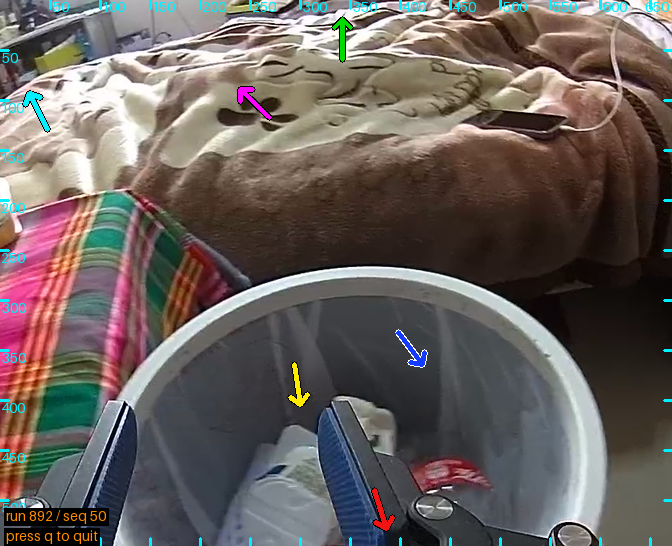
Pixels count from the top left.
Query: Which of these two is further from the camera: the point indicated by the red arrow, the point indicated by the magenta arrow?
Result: The point indicated by the magenta arrow
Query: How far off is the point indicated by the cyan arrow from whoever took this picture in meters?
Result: 1.205 meters
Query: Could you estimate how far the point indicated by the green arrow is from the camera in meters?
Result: 1.470 meters
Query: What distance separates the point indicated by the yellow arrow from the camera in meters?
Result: 0.329 meters
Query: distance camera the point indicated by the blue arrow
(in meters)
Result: 0.314 meters
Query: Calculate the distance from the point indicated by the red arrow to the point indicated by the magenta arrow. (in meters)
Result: 0.804 meters
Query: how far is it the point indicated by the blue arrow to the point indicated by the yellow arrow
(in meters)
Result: 0.088 meters
